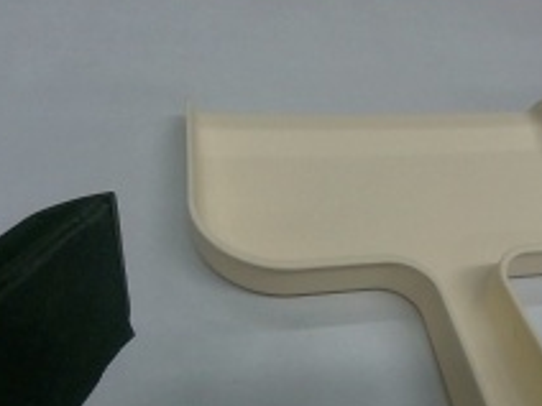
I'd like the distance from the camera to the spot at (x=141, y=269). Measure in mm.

Somewhere near 196 mm.

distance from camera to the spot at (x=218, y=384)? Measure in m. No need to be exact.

Approximately 0.17 m.

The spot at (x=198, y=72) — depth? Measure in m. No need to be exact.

The depth is 0.28 m.

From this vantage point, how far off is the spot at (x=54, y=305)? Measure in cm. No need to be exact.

Roughly 7 cm.

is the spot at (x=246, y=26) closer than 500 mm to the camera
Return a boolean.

True

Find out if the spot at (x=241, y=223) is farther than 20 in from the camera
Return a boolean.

False

